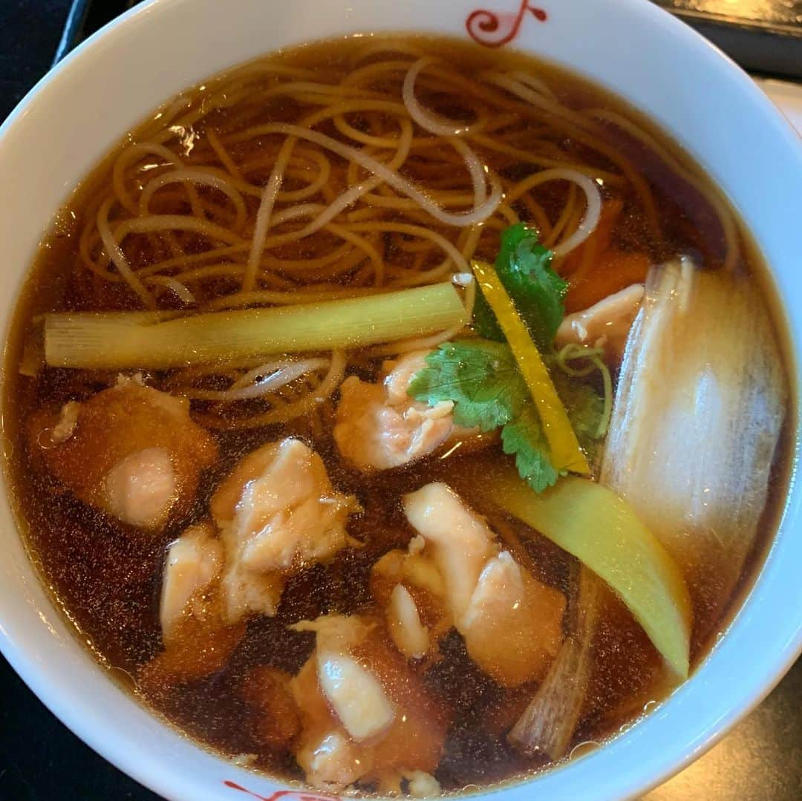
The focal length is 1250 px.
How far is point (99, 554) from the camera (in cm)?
23.3
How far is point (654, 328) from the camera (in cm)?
25.0
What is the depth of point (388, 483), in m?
0.242
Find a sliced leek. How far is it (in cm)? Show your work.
Pixel: (247, 330)
Edge pixels: (45, 350), (465, 311)
Apparent size = √((465 − 45)² + (350 − 311)²) = 422 px
True size ≈ 8.3 cm
Depth = focal length × true size ÷ apparent size = 1250 × 8.3 ÷ 422 = 24.6 cm
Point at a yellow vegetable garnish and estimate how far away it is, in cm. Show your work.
Pixel: (604, 551)
Edge pixels: (488, 468), (690, 624)
Apparent size = √((690 − 488)² + (624 − 468)²) = 255 px
True size ≈ 4.8 cm
Depth = focal length × true size ÷ apparent size = 1250 × 4.8 ÷ 255 = 23.5 cm
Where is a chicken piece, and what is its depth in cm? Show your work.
Pixel: (483, 588)
Edge pixels: (412, 493), (543, 671)
Apparent size = √((543 − 412)² + (671 − 493)²) = 221 px
True size ≈ 4.1 cm
Depth = focal length × true size ÷ apparent size = 1250 × 4.1 ÷ 221 = 23.2 cm
